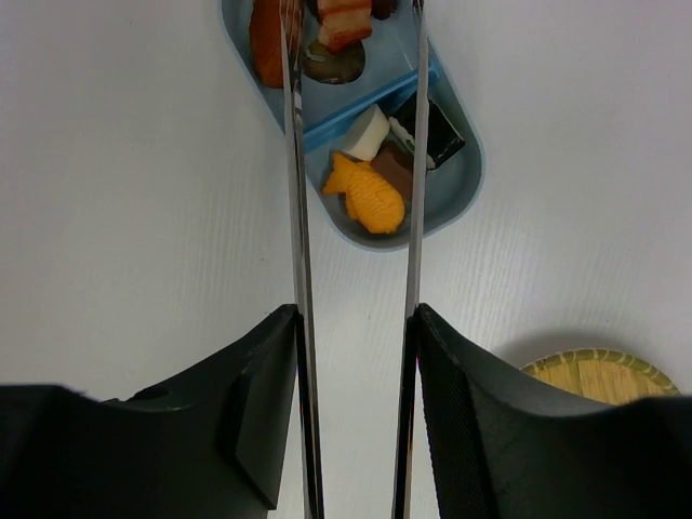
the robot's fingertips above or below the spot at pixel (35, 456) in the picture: above
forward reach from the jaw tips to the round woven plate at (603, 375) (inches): 2.1
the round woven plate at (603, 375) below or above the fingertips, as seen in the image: below
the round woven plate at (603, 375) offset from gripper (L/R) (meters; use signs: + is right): 0.184
